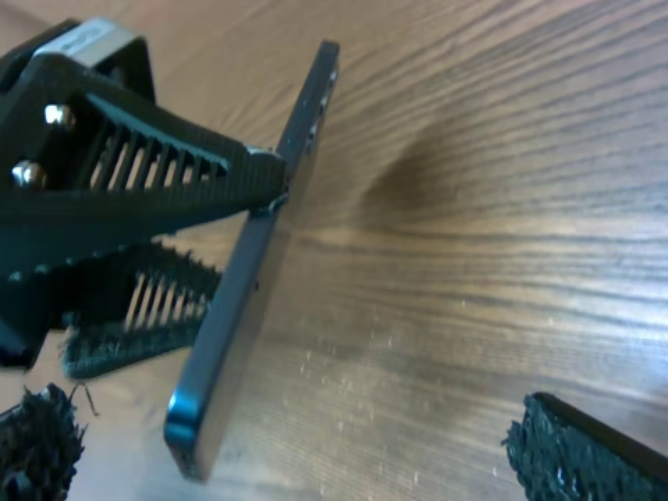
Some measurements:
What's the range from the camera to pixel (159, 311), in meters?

About 0.179 m.

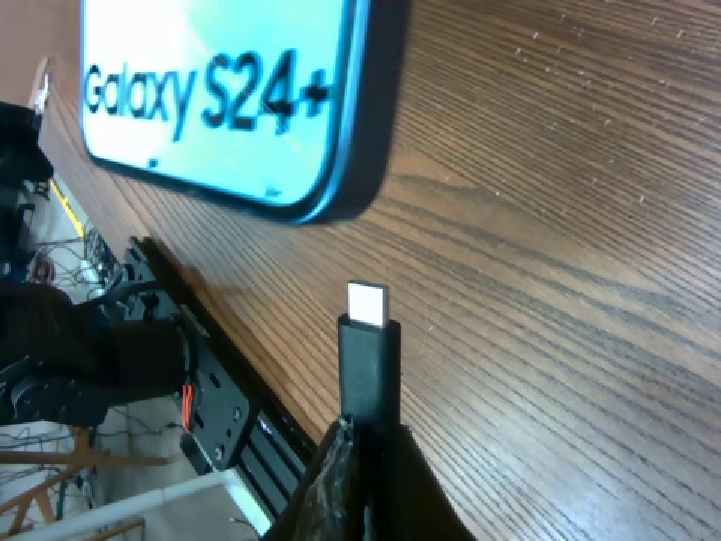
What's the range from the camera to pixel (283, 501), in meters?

About 0.334 m.

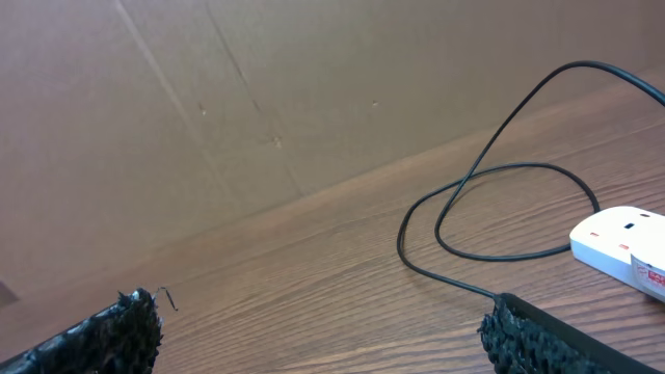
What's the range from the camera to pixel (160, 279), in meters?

About 0.613 m.

